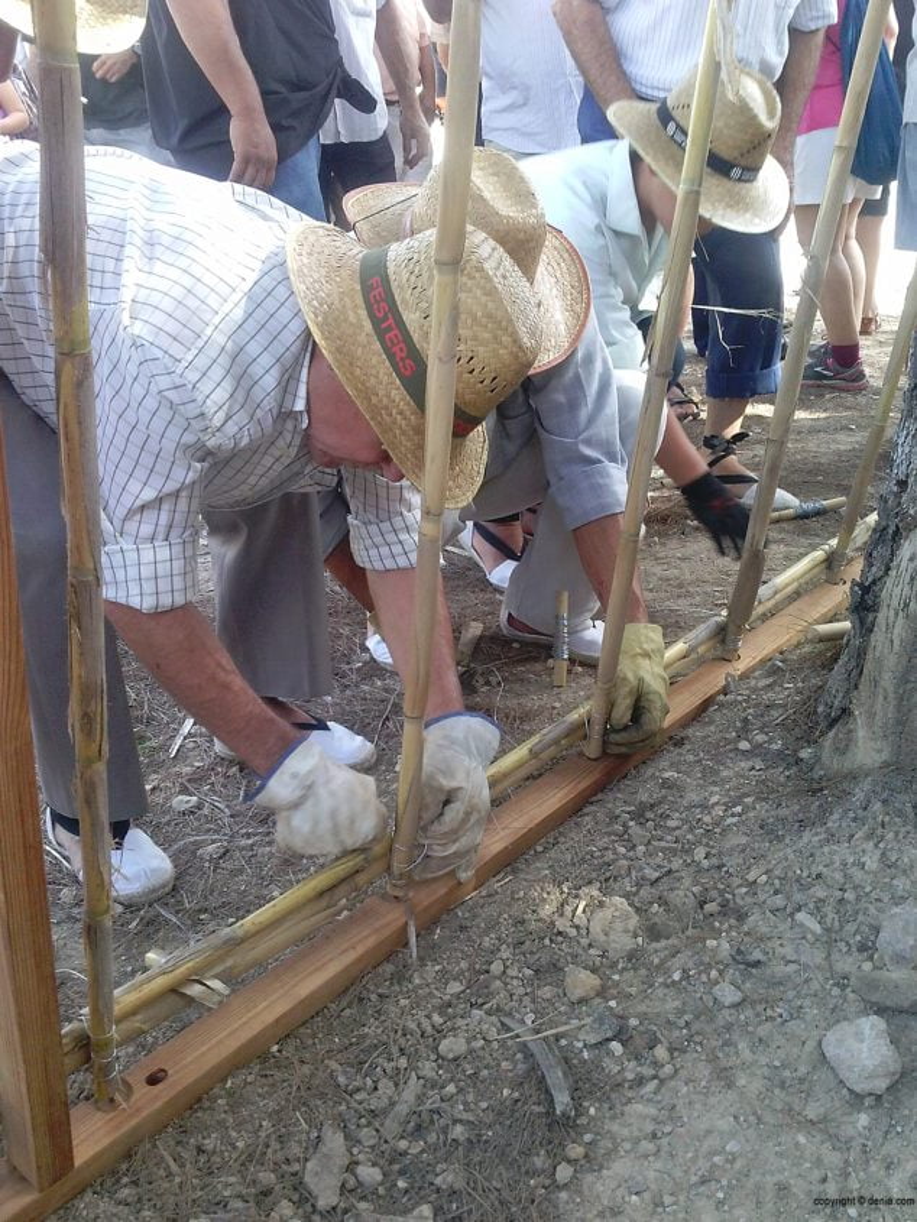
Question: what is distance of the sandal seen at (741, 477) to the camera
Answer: 2.94 m

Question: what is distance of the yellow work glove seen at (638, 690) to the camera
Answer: 2.30 m

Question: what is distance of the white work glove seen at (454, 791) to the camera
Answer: 2.01 m

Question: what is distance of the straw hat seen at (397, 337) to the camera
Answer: 1.80 m

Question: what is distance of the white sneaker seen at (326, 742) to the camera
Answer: 2.49 m

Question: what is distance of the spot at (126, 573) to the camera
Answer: 1.88 m

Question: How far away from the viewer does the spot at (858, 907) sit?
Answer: 2.01 m

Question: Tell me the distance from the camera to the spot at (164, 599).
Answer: 1.90 m

